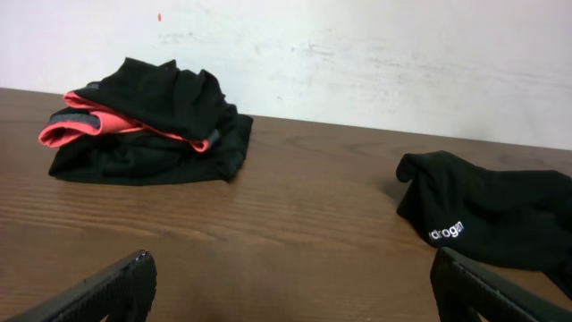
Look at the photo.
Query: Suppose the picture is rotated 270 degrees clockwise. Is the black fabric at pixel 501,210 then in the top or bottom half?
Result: Top.
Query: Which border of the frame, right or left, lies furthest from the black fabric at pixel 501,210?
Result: Left.
